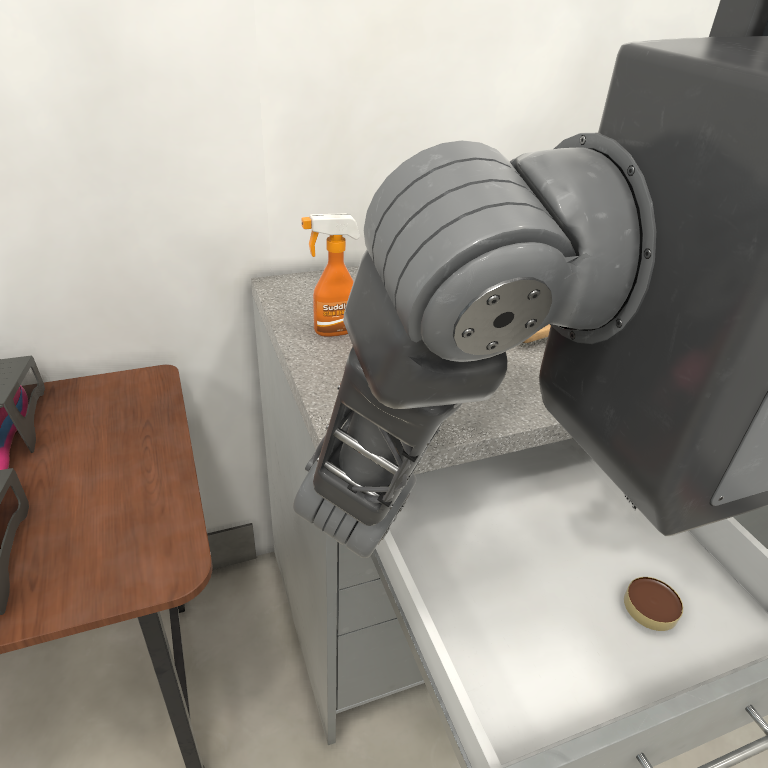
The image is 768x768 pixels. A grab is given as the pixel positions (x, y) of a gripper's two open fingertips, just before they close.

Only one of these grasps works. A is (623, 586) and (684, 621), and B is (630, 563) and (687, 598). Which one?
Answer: A

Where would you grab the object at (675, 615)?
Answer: [[621, 588], [684, 624]]

